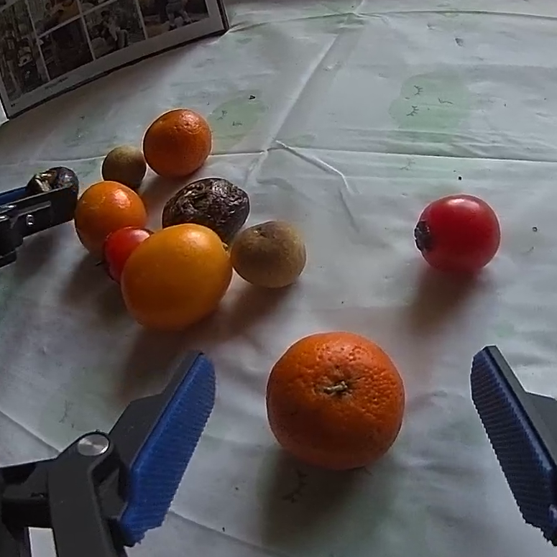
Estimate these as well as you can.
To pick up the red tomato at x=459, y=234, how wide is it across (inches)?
1.2 inches

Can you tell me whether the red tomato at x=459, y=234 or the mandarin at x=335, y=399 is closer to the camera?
The mandarin

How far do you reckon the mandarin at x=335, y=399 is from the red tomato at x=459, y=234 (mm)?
69 millimetres

